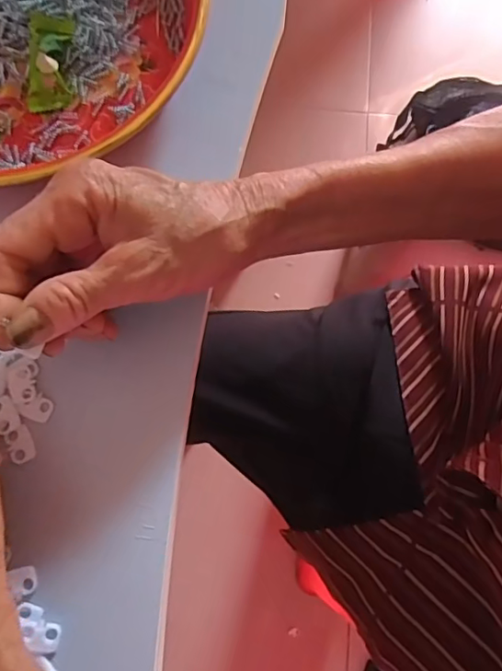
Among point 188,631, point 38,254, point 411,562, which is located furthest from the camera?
point 188,631

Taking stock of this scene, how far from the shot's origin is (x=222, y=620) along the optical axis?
0.89 m

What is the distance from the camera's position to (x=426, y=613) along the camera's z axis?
349 millimetres

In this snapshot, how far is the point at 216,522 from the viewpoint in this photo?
92.9 cm

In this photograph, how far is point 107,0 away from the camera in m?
0.30

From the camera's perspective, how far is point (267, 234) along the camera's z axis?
24.4cm

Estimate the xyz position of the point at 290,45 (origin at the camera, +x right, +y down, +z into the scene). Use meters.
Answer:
(0.094, -0.699, 1.272)

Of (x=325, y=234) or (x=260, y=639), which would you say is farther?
(x=260, y=639)

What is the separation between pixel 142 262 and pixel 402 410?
24.3 cm

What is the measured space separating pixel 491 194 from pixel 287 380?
0.648 ft

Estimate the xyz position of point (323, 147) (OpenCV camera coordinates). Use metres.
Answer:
(0.156, -0.406, 1.144)

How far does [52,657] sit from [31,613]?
2.1 centimetres

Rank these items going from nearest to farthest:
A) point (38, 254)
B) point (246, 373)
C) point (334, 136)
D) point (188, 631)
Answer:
point (38, 254) → point (246, 373) → point (188, 631) → point (334, 136)

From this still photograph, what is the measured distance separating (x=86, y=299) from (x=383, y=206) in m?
0.15

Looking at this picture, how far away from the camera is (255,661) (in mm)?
878

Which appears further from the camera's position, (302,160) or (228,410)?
(302,160)

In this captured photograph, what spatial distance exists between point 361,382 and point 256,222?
0.658 feet

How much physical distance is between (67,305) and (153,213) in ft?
0.17

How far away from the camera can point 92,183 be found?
0.22m

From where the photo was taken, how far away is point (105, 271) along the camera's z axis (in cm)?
21.4

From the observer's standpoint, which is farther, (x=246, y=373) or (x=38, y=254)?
(x=246, y=373)

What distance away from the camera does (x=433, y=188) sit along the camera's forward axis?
268 mm

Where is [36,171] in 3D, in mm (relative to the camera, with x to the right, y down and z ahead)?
(-106, -81, 263)
